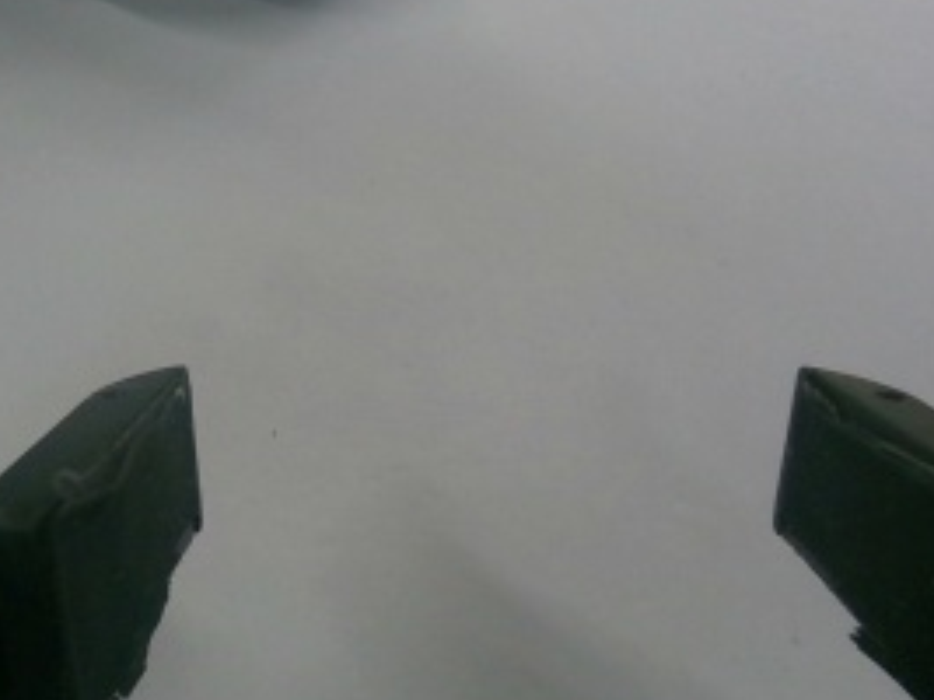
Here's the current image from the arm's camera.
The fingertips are 4.1 cm off the table.
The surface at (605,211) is 0.0 cm above the table.
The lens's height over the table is 13.6 cm.
